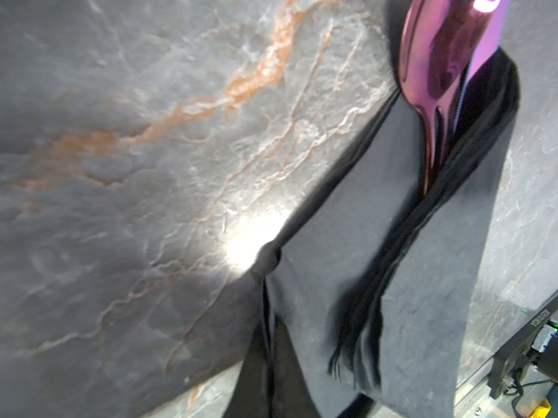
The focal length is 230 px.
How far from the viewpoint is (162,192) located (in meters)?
0.065

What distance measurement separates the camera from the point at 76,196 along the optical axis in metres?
0.056

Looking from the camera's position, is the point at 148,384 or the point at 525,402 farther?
the point at 525,402

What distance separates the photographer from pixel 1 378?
0.058m

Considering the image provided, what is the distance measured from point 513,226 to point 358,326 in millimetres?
177

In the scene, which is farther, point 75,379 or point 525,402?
point 525,402

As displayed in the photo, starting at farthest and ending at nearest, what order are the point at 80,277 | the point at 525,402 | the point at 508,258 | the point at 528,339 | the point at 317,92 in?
the point at 525,402 > the point at 528,339 > the point at 508,258 > the point at 317,92 > the point at 80,277

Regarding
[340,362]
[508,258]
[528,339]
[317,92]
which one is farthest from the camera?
[528,339]

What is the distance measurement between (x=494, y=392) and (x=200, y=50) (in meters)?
0.444

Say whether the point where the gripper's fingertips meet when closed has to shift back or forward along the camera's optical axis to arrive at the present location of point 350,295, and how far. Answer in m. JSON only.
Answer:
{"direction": "forward", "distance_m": 0.020}

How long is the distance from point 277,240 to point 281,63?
0.183 ft

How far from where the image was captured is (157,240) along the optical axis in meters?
0.068

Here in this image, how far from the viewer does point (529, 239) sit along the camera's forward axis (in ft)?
0.755

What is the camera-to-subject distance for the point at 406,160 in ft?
0.351

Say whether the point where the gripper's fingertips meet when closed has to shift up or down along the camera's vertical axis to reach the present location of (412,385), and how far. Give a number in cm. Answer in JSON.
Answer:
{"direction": "down", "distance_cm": 4.6}

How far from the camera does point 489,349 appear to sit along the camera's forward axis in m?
0.264

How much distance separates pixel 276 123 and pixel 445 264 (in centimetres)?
11.4

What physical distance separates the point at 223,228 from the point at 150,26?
0.177 feet

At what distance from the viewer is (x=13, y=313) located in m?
0.056

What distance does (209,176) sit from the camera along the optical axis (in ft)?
0.231

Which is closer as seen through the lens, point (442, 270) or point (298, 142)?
point (298, 142)

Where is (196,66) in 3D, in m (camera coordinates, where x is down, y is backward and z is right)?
(-0.036, -0.061, -0.022)

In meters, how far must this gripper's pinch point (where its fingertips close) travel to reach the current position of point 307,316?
0.022

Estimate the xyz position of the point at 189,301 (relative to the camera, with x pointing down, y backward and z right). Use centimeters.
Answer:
(2.9, -7.8, -3.1)

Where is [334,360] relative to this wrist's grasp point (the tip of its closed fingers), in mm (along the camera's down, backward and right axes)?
(21, -26, 34)

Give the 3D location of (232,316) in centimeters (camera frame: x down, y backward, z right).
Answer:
(3.8, -8.9, -1.8)

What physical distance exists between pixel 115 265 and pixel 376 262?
0.347 feet
